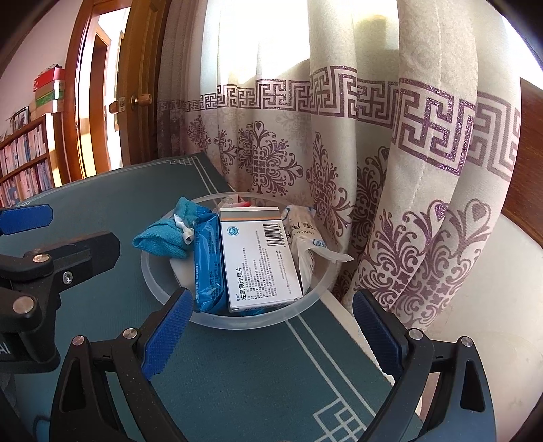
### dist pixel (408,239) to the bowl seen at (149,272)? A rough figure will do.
226 mm.

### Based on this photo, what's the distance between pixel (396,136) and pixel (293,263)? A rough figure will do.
140 mm.

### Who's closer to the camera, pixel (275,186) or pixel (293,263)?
Pixel (293,263).

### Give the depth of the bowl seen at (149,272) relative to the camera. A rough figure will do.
176 mm.

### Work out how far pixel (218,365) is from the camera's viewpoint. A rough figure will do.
147 mm.

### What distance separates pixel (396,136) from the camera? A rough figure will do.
113 mm.

